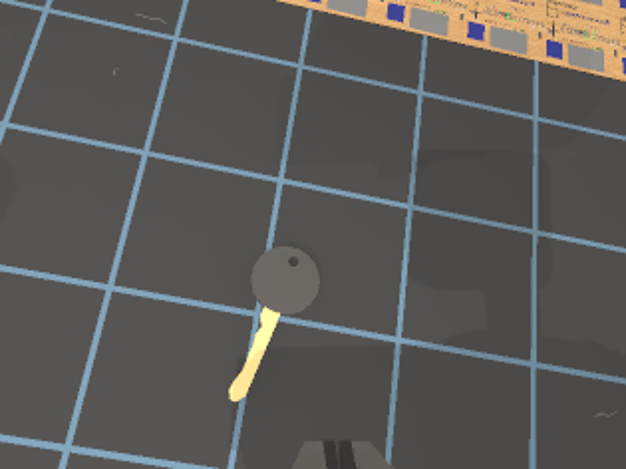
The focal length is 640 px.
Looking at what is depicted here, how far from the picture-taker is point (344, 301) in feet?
0.799

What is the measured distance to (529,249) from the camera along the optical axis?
0.264 m

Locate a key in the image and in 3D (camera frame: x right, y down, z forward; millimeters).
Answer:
[277, 301], at (-13, 24, 235)

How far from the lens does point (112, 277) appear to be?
9.05 inches

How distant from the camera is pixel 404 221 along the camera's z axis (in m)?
0.258
